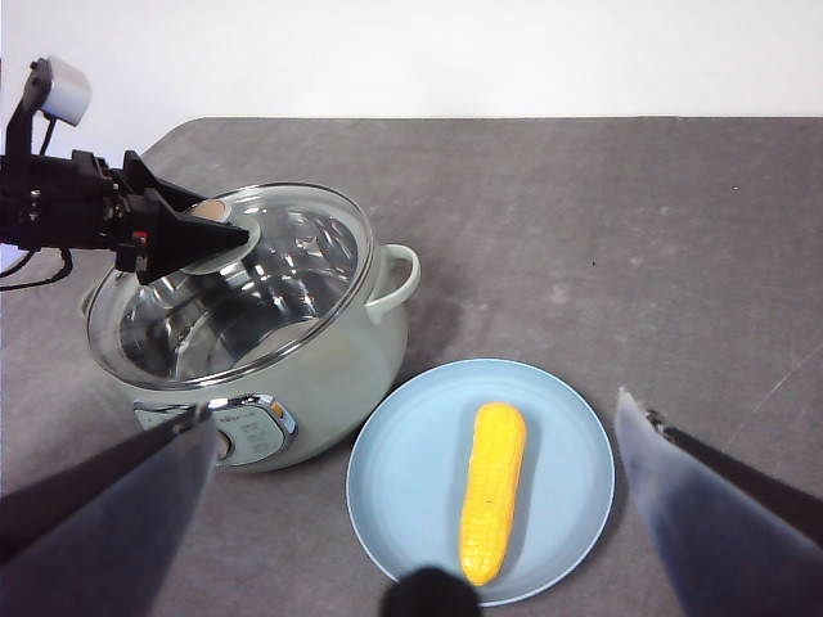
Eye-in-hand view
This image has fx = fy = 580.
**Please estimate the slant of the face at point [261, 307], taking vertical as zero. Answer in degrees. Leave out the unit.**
42

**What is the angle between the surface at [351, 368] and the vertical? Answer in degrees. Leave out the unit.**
3

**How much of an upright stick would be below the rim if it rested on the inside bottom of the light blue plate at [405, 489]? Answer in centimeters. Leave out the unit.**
1.8

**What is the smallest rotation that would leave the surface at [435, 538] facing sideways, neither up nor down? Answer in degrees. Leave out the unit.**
88

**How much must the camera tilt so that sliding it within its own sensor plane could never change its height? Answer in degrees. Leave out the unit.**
46

